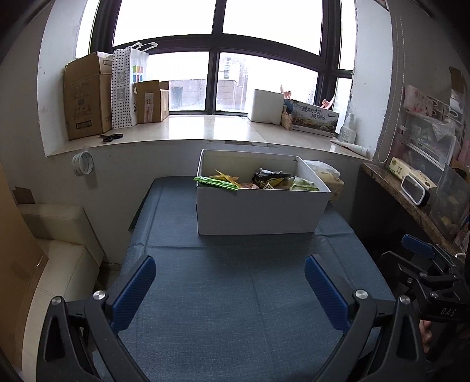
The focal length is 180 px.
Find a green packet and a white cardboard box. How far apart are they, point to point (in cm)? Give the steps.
Green packet: pixel (216, 183), depth ≈ 32.4 cm
White cardboard box: pixel (258, 212), depth ≈ 36.2 cm
Offset in the image plane ≈ 9.9 cm
Depth offset = 36.2 - 32.4 = 3.8 cm
Total distance = √(offset in the image plane² + depth offset²) = √(9.9² + 3.8²) = 10.6 cm
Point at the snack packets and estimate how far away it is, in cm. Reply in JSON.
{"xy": [264, 182], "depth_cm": 45.3}
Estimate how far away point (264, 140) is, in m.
0.58
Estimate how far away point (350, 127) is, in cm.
72.6
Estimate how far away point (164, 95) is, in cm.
75.3
